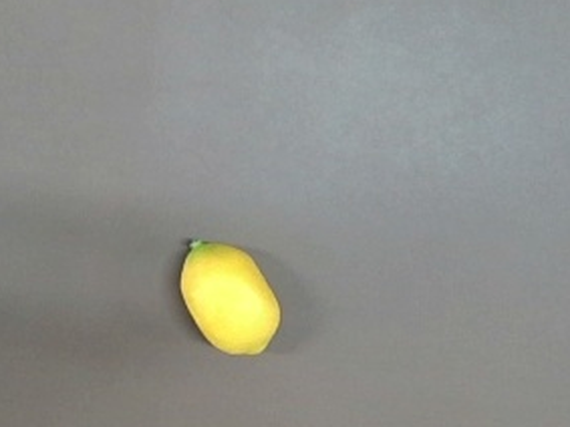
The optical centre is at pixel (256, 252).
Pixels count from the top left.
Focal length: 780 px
Could you estimate the x, y, z coordinates of the lemon relative to the camera? I'd like them in cm, and the axes are x right, y down, z forward.
Answer:
(-1.7, 3.3, 53.8)
